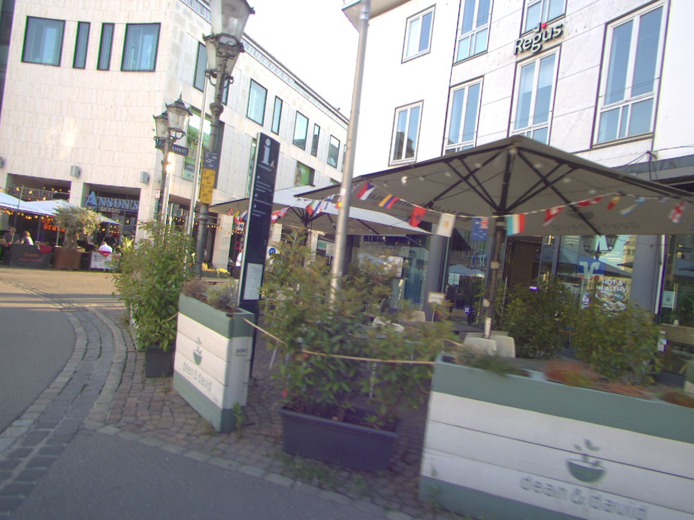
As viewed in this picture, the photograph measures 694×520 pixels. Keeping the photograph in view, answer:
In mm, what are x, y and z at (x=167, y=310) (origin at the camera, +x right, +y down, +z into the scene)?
(-2034, 546, 4852)

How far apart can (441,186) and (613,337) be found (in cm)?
309

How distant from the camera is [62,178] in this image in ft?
77.8

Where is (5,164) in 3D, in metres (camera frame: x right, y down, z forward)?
(-18.87, -5.08, 23.87)

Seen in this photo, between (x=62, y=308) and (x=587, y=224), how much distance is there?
10.3 metres

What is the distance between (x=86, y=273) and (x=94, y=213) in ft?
18.1

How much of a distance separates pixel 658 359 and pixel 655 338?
38cm

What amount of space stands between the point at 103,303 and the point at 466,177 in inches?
352

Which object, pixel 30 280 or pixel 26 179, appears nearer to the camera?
pixel 30 280

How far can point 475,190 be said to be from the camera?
5887 millimetres

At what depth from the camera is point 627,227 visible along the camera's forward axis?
6272mm

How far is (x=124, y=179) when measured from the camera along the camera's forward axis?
22984 mm

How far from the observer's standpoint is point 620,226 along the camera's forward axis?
20.8 ft

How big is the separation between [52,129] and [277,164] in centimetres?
2486

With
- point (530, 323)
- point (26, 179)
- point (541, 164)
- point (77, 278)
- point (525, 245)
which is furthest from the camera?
point (26, 179)

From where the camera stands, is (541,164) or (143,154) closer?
(541,164)

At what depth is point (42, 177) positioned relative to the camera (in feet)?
78.0

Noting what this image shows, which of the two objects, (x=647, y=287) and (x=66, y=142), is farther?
(x=66, y=142)

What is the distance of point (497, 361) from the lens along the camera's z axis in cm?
455

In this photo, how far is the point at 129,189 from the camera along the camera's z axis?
23914mm

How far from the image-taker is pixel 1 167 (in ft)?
77.9

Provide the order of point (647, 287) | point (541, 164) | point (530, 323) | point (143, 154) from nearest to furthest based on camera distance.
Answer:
1. point (541, 164)
2. point (530, 323)
3. point (647, 287)
4. point (143, 154)

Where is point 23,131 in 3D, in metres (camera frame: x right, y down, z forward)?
(-17.89, -6.84, 23.90)
